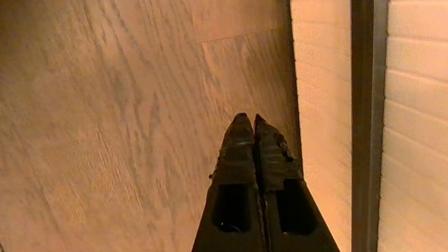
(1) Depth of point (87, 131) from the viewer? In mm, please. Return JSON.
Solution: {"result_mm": 463}
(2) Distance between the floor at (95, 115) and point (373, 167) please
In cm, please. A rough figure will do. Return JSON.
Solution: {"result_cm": 36}
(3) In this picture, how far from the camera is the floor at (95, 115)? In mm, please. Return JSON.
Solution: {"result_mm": 459}
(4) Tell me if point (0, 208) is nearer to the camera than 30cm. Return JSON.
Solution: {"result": false}
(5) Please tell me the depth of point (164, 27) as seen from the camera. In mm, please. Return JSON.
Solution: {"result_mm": 447}
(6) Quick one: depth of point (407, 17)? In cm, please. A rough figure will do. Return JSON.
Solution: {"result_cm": 19}
